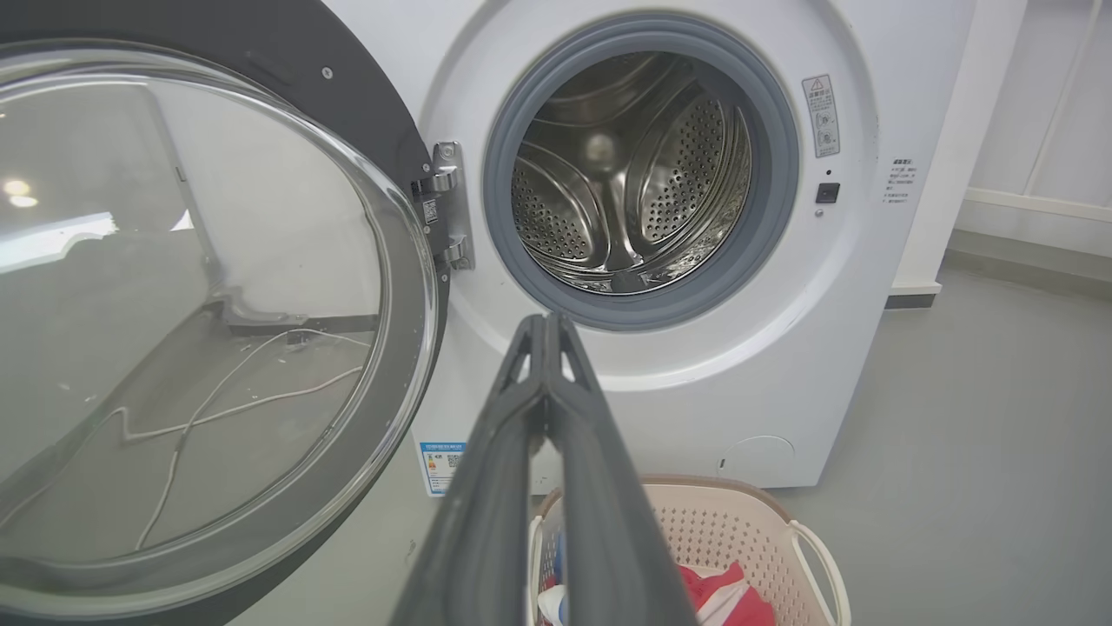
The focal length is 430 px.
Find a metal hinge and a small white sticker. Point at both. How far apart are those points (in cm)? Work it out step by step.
Metal hinge: at (438, 189), depth ≈ 43.2 cm
Small white sticker: at (817, 85), depth ≈ 41.5 cm
Offset in the image plane ≈ 39.6 cm
Depth offset = 43.2 - 41.5 = 1.7 cm
Total distance = √(offset in the image plane² + depth offset²) = √(39.6² + 1.7²) = 39.6 cm
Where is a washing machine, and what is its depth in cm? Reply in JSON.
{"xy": [573, 194], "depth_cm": 84.6}
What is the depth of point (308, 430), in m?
0.34
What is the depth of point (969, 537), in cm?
58.9
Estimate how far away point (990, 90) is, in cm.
91.8
